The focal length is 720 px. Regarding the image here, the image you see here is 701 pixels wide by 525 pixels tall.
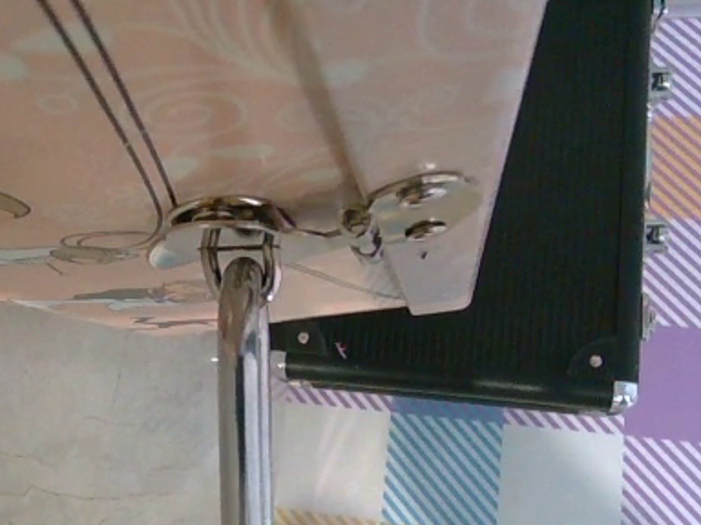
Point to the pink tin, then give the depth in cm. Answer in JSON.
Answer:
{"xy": [278, 20], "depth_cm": 4.9}

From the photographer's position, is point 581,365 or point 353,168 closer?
point 353,168

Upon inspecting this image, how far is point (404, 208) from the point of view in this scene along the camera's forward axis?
8.1 cm

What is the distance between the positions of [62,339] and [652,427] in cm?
48.6

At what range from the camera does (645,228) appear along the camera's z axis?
1.421 feet

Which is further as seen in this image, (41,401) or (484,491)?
(484,491)

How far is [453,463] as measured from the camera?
571 millimetres

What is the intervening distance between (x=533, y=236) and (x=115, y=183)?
0.371m

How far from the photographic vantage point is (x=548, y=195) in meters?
0.427

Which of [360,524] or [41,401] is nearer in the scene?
[41,401]

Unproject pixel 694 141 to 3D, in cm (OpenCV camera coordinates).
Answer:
(27.3, -9.5, 62.9)

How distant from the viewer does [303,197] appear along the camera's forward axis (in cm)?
7.8

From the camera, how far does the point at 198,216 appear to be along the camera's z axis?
80 mm

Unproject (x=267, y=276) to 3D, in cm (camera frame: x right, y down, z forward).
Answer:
(-1.0, 0.2, 8.3)

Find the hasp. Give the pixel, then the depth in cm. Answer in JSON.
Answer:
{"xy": [223, 230], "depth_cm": 8.0}

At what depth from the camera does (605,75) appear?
0.445 meters

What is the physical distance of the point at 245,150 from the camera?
0.067 meters

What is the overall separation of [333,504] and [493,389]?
0.745 feet
